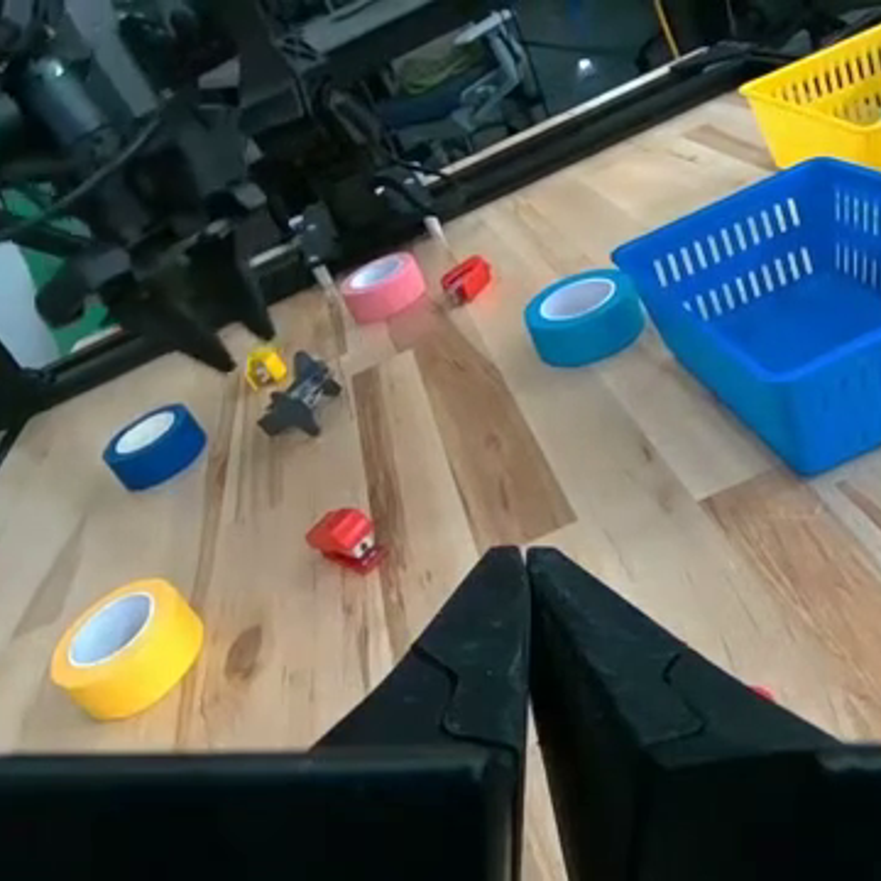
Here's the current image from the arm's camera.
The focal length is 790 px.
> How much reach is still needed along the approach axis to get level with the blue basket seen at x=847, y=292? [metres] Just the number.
0.278
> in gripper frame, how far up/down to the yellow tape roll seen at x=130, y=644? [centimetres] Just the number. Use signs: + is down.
14.0
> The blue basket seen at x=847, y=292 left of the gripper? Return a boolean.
false
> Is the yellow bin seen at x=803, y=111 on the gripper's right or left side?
right
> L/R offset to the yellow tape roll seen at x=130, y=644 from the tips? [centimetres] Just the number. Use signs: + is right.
-14.7
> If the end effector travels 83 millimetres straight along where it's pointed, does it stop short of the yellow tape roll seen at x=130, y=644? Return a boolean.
true
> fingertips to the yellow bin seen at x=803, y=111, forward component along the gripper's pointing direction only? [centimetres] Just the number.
38.3
